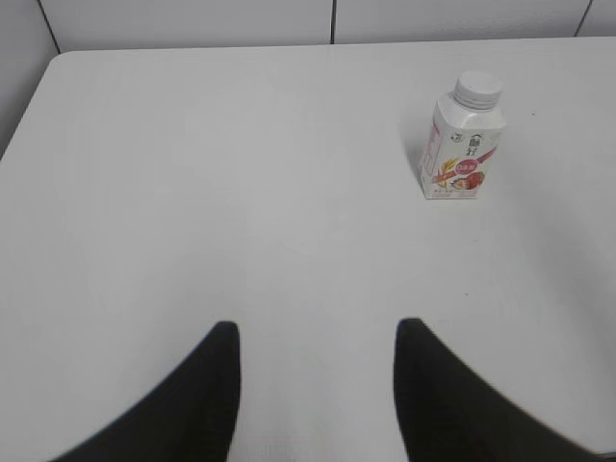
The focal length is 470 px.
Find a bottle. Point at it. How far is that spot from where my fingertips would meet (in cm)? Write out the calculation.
Where the fingertips would meet: at (318, 355), depth ~ 12.0 cm
Bottle: at (461, 144), depth ~ 42.6 cm
Forward = object depth - fingertip depth = 42.6 - 12.0 = 30.6 cm
Right of the fingertips ~ 13.5 cm
Down from the fingertips ~ -9.9 cm
Straight-line distance = sqrt(forward**2 + right**2 + down**2) = sqrt(30.6**2 + 13.5**2 + (-9.9)**2) = 34.9 cm
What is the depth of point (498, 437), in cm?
7.0
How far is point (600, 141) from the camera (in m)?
0.539
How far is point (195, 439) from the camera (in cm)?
8.0
